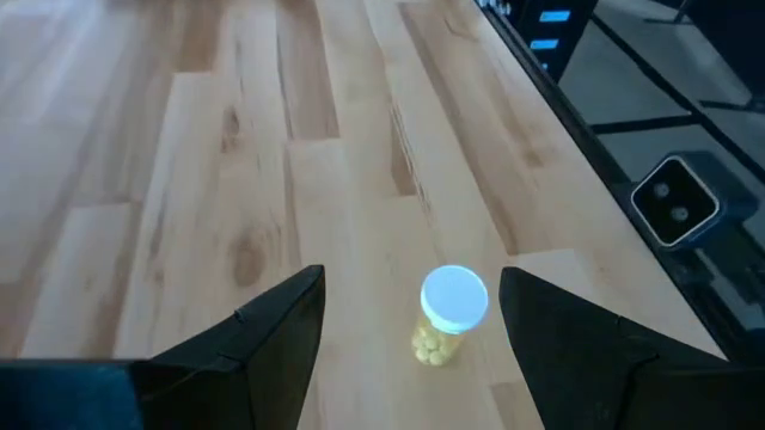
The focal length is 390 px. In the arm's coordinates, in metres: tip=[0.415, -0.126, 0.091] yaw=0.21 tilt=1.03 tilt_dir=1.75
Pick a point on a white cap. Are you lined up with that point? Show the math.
White cap: pixel (452, 313)
Going straight down, the gripper lands at: (396, 390)
Offset right in the image: about 0.017 m
Offset up in the image: about 0.012 m
Image right, in the arm's axes = (cos(yaw), sin(yaw)) = (cos(0.21), sin(0.21)) = (0.978, 0.208)
Image up, in the arm's axes = (-sin(yaw), cos(yaw)) = (-0.208, 0.978)
Move = offset right * image right + offset up * image up = 0.017 * (0.978, 0.208) + 0.012 * (-0.208, 0.978) = (0.014, 0.015) m
Goal = tip + move = (0.415, -0.126) + (0.014, 0.015) = (0.429, -0.111) m
Length of the move = sqrt(0.014^2 + 0.015^2) = 0.021 m
Lined up (within 0.02 m)? 0.021 >= 0.02, so no
